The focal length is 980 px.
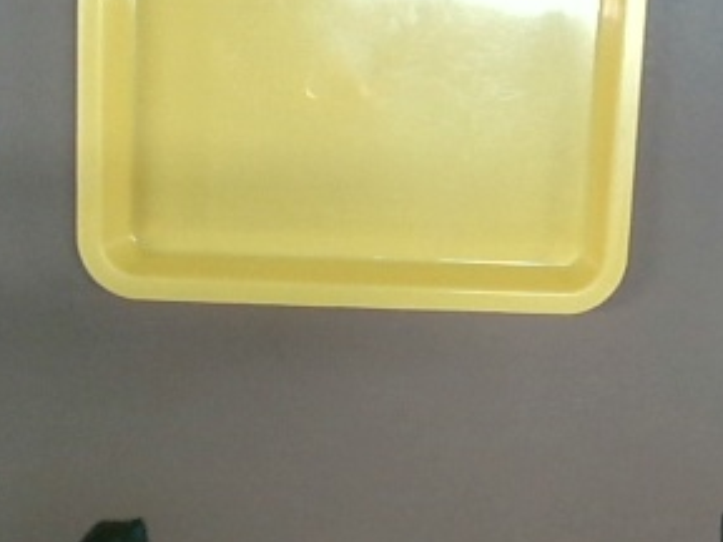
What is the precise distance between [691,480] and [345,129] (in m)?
0.329

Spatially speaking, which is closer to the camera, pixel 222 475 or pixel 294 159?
pixel 294 159

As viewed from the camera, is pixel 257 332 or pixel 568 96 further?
pixel 257 332

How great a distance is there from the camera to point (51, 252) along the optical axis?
638mm

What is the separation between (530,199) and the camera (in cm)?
61.1

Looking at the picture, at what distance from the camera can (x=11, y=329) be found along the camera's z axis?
650 mm

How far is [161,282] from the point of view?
61.1cm

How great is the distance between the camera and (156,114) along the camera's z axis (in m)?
0.615

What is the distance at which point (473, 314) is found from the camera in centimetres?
62.9

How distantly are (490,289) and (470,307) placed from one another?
0.016 metres

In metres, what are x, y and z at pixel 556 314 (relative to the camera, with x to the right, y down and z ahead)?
(0.127, 0.028, 0.626)

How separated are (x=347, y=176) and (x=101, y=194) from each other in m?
0.146

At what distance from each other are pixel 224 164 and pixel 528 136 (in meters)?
0.190

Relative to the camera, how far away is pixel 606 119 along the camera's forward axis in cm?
58.6

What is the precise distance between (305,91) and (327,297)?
128 millimetres

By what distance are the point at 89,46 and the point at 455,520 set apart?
0.379 meters

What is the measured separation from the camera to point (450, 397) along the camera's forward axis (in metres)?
0.642

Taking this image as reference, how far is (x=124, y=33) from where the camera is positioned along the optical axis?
0.597 meters

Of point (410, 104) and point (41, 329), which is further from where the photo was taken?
point (41, 329)

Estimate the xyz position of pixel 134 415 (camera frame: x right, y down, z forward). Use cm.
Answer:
(-14.2, 9.1, 65.8)

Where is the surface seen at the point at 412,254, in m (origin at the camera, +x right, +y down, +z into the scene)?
(0.034, -0.011, 0.624)
